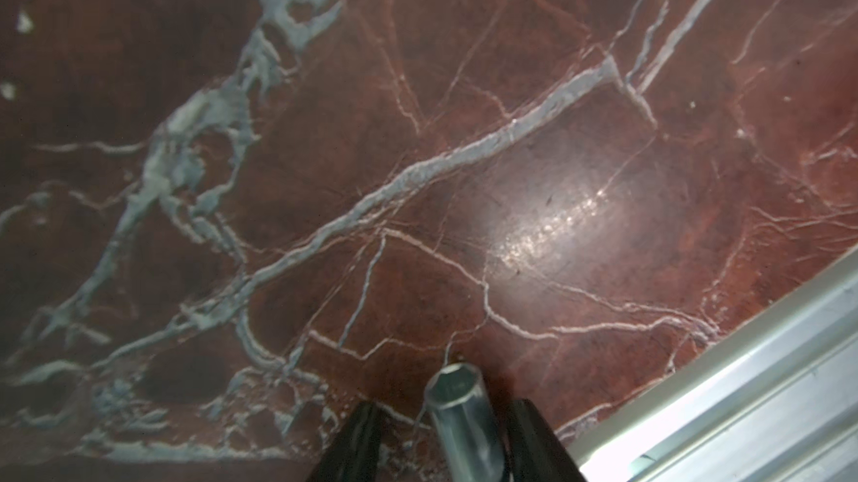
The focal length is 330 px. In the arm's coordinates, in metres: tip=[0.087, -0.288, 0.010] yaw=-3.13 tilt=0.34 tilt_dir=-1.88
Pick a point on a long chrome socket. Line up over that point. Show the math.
Long chrome socket: pixel (464, 437)
Spot straight below the gripper: (441, 412)
Error right in the image ≈ 0.006 m
Error up in the image ≈ -0.003 m
Image right, in the arm's axes = (cos(yaw), sin(yaw)) = (cos(-3.13), sin(-3.13)) = (-1.000, -0.012)
Image up, in the arm's axes = (-sin(yaw), cos(yaw)) = (0.012, -1.000)
Move = error right × image right + error up × image up = 0.006 × (-1.000, -0.012) + (-0.003) × (0.012, -1.000) = (-0.006, 0.003) m
New position = tip + move = (0.087, -0.288) + (-0.006, 0.003) = (0.081, -0.285) m
Distance to move = √((-0.006)² + 0.003²) = 0.007 m
Lined up before moving (within 0.02 m)? 0.007 < 0.02, so yes
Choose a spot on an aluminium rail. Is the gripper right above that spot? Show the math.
Aluminium rail: pixel (786, 366)
Spot straight below the gripper: (441, 412)
Error right in the image ≈ 0.115 m
Error up in the image ≈ 0.004 m
Image right, in the arm's axes = (cos(yaw), sin(yaw)) = (cos(-3.13), sin(-3.13)) = (-1.000, -0.012)
Image up, in the arm's axes = (-sin(yaw), cos(yaw)) = (0.012, -1.000)
Move = error right × image right + error up × image up = 0.115 × (-1.000, -0.012) + 0.004 × (0.012, -1.000) = (-0.115, -0.005) m
New position = tip + move = (0.087, -0.288) + (-0.115, -0.005) = (-0.028, -0.293) m
Distance to move = √((-0.115)² + (-0.005)²) = 0.115 m
Lined up (within 0.02 m)? 0.115 ≥ 0.02, so no
